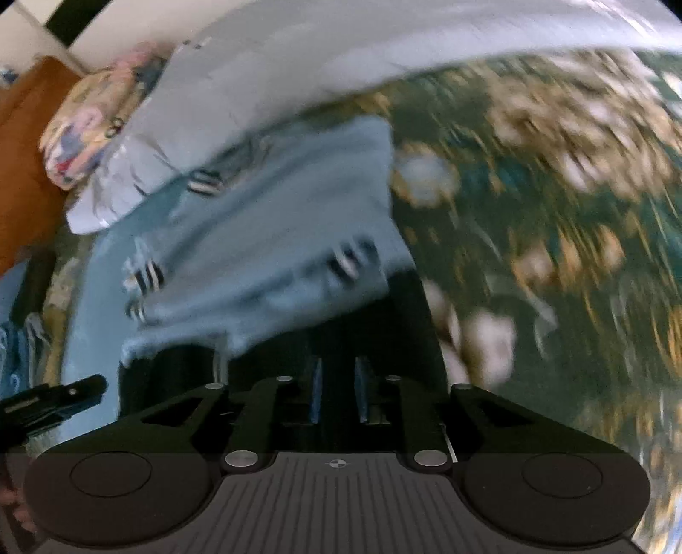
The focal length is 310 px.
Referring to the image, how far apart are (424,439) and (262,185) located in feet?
0.967

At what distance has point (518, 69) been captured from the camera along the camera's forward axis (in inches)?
11.18

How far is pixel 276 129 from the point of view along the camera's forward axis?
0.407 m

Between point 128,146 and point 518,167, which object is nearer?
point 518,167

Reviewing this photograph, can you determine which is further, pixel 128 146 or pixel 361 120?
pixel 128 146

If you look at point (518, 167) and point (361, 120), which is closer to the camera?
point (518, 167)

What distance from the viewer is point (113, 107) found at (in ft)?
2.370

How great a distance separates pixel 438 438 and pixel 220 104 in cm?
51.7

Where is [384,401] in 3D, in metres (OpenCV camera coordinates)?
(0.014, 0.033, 0.091)

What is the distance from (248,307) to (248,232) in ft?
0.233

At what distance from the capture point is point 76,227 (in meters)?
0.518

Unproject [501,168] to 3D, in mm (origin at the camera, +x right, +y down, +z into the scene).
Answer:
(149, -112, 247)

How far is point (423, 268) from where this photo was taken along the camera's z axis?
0.245m

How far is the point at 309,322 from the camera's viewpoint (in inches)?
9.67

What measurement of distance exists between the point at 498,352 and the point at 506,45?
39.7cm

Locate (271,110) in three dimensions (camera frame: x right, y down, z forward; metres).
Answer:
(-0.090, -0.251, 0.383)

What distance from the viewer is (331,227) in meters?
0.236

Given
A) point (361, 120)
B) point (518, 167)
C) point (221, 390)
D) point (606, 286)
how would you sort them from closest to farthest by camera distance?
point (221, 390), point (606, 286), point (518, 167), point (361, 120)

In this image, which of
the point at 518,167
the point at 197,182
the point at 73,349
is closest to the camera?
the point at 518,167

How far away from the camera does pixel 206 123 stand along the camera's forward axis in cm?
40.9

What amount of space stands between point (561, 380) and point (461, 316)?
3.47 inches

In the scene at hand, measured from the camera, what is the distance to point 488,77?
0.296 m

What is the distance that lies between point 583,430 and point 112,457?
0.790 feet
